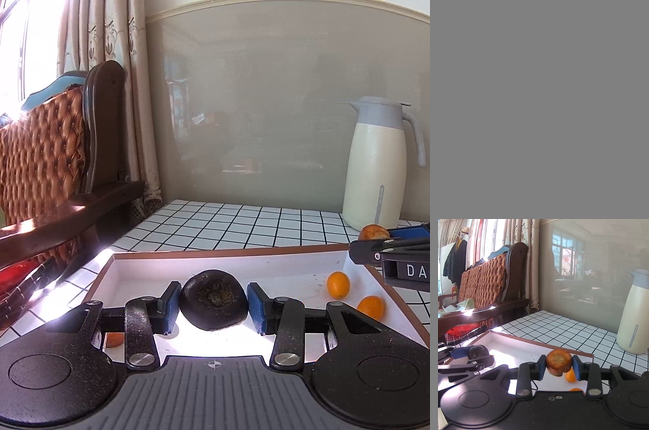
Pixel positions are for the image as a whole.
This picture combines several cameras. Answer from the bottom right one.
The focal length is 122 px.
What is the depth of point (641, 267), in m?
0.341
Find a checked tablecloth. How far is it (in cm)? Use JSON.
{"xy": [562, 329], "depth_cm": 48.4}
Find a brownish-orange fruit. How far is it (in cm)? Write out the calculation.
Position in the image: (559, 362)
Opposite edges: (546, 362), (572, 362)
Apparent size = 572 - 546 = 26 px
Physical size: about 2.7 cm
Depth = focal length * physical size / apparent size = 122 * 2.7 / 26 = 12.7 cm
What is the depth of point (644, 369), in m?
0.281
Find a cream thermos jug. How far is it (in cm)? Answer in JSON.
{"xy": [642, 316], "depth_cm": 29.5}
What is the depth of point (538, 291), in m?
0.696
